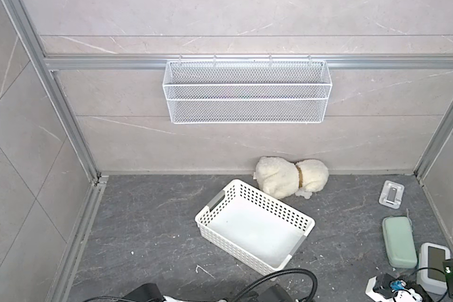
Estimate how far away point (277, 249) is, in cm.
103.8
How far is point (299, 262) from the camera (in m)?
1.009
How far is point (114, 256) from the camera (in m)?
1.022
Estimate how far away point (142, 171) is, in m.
1.264
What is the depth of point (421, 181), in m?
1.285
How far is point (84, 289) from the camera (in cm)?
95.6
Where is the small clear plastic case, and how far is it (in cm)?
(392, 191), 115.9 cm
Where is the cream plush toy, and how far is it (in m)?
(280, 178), 1.088 m
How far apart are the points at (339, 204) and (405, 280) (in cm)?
53.6
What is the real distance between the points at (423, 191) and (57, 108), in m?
1.260
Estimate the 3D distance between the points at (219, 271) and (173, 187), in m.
0.376
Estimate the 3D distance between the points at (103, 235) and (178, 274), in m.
0.285
